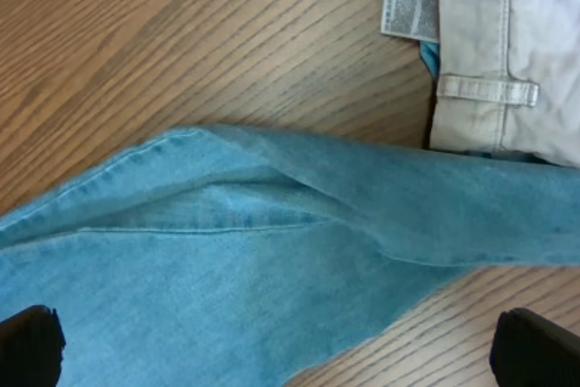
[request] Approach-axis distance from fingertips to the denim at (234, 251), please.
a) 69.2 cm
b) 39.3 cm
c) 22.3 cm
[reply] c)
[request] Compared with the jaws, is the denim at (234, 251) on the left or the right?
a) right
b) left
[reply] b)
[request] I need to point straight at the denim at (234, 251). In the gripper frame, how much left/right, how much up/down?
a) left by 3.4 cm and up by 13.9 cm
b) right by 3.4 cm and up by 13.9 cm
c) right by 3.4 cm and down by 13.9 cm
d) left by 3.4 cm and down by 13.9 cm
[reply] d)
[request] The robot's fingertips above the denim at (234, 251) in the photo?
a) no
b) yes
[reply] a)
